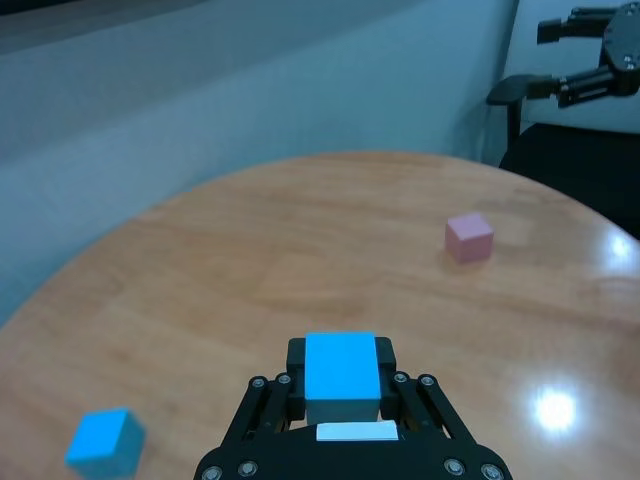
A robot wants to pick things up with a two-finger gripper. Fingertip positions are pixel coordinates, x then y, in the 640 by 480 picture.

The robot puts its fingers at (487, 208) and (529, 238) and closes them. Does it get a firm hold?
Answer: No

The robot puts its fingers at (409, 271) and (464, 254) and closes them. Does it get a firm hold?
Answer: No

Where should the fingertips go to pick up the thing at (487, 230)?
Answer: [[439, 253], [495, 240]]

